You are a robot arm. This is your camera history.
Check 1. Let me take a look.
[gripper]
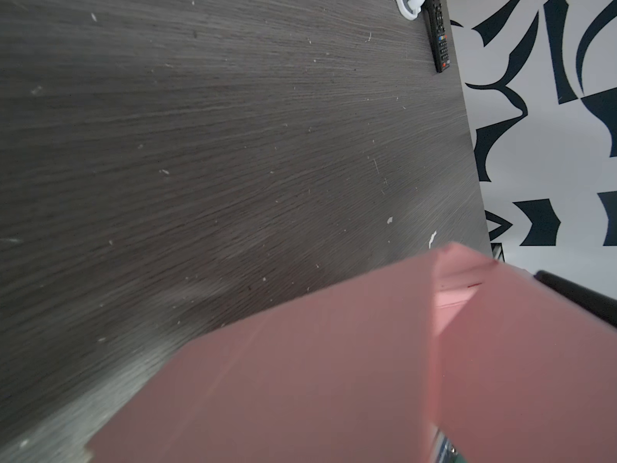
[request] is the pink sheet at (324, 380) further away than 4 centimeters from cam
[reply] Yes
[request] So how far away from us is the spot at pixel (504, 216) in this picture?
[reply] 59.4 centimeters
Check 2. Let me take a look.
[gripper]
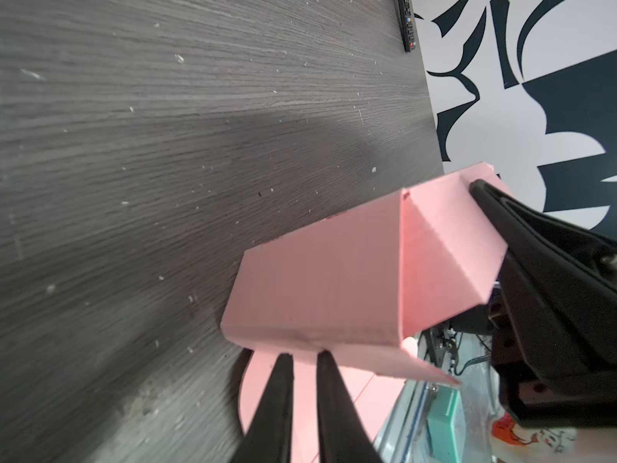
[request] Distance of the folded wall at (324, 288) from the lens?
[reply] 9.3 centimeters
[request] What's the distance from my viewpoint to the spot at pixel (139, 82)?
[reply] 11.2 centimeters
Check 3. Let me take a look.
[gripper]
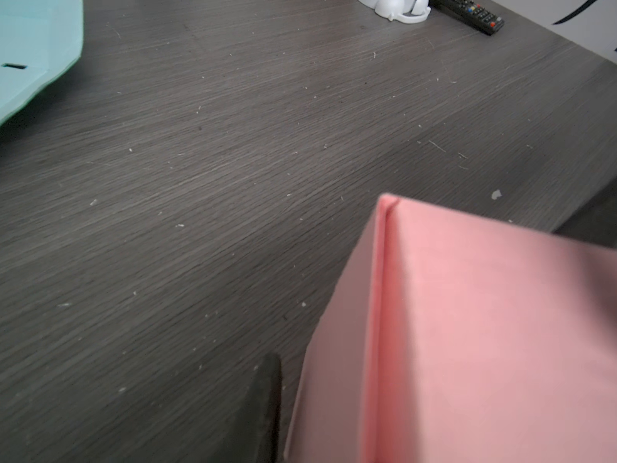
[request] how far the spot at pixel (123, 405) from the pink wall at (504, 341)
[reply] 13.5 centimeters
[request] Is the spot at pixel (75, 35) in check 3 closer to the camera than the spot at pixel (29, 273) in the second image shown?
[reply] No
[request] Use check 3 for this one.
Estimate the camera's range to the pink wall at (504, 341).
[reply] 5.2 centimeters
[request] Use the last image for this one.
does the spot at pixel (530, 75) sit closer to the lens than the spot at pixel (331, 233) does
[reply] No
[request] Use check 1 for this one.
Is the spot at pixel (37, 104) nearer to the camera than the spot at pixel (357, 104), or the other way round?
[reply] The spot at pixel (37, 104)
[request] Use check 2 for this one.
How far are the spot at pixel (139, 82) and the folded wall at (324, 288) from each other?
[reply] 11.8 centimeters
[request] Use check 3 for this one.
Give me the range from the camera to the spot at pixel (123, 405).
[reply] 10.7 centimeters
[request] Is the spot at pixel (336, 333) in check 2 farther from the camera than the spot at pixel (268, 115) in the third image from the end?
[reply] No
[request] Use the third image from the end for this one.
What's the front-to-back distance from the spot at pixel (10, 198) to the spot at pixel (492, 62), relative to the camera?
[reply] 42.7 centimeters
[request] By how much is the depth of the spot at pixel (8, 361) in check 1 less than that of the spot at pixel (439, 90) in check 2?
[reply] 51.9 centimeters
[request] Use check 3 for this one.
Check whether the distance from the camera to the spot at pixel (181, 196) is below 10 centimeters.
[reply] No
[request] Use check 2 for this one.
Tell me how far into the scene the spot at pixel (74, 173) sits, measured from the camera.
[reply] 9.3 centimeters
